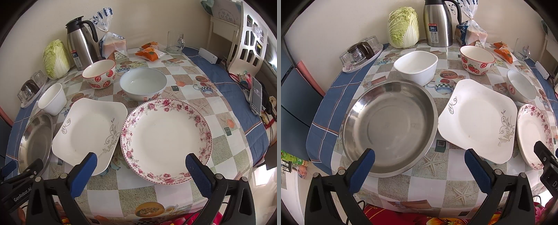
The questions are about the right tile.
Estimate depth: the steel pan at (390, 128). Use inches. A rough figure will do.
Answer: I'd estimate 10 in.
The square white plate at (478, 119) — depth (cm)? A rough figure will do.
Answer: About 21 cm.
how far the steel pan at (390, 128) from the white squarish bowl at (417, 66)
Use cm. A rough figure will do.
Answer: Around 22 cm, point to point.
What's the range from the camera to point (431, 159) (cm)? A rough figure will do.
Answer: Somewhere near 20 cm.
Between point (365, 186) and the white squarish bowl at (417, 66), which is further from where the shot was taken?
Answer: The farther one is the white squarish bowl at (417, 66).
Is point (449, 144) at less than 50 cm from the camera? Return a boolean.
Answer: True
